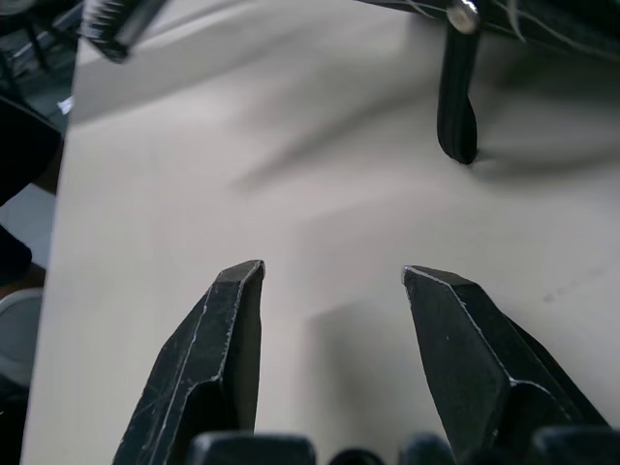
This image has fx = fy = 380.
* **the spot at pixel column 327, row 404 depth (inches):** 3.9
* **the spot at pixel column 215, row 185 z distance from camera (inches):** 6.9
* **the spot at pixel column 509, row 377 ↔ the spot at pixel column 153, row 207 distance (inches):** 6.3
